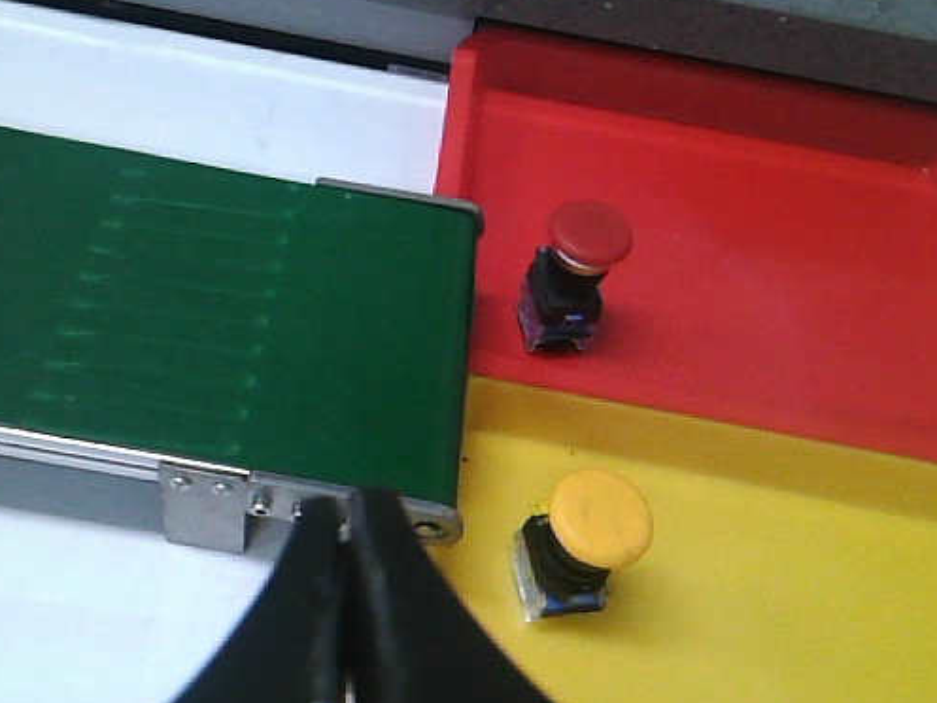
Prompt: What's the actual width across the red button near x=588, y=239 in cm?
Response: Approx. 3.7 cm

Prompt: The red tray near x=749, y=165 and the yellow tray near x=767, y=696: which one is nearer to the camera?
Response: The yellow tray

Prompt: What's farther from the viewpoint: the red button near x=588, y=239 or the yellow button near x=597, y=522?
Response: The red button

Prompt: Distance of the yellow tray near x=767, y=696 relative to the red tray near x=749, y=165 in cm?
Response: Approx. 31.4 cm

